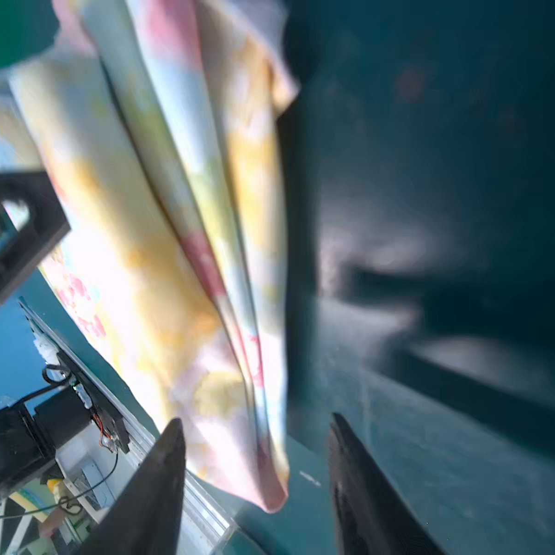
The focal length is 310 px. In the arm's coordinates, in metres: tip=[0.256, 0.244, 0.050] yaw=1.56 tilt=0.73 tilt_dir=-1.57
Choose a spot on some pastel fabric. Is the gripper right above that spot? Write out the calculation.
Pastel fabric: pixel (143, 110)
Spot straight below the gripper: (284, 391)
Offset right in the image ≈ -0.044 m
Offset up in the image ≈ 0.083 m
Image right, in the arm's axes = (cos(yaw), sin(yaw)) = (cos(1.56), sin(1.56)) = (0.011, 1.000)
Image up, in the arm's axes = (-sin(yaw), cos(yaw)) = (-1.000, 0.011)
Move = offset right · image right + offset up · image up = -0.044 · (0.011, 1.000) + 0.083 · (-1.000, 0.011) = (-0.083, -0.043) m
Goal = tip + move = (0.256, 0.244) + (-0.083, -0.043) = (0.173, 0.201) m
Length of the move = √((-0.083)² + (-0.043)²) = 0.093 m
Lined up (within 0.02 m)? 0.093 ≥ 0.02, so no
